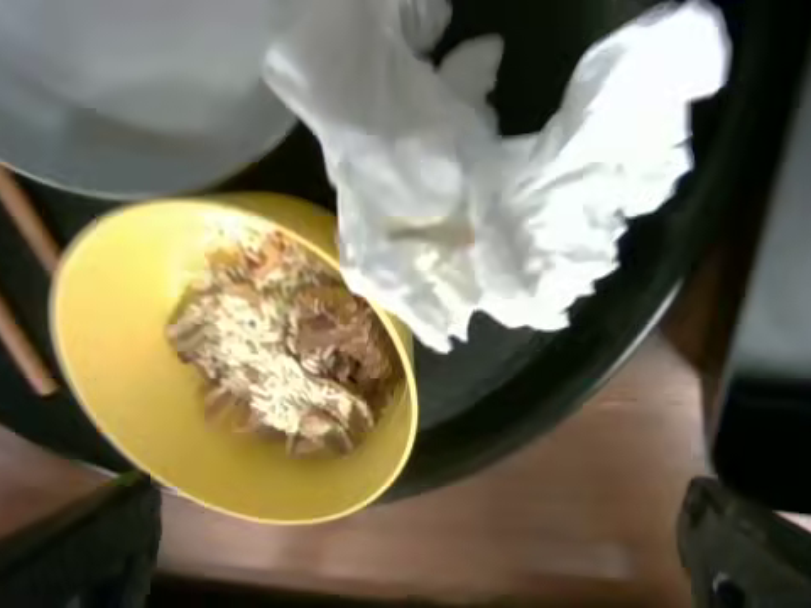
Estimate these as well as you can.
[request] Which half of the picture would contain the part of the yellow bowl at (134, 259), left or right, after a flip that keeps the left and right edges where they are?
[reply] Left
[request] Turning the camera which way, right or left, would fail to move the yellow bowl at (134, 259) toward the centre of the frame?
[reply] Right
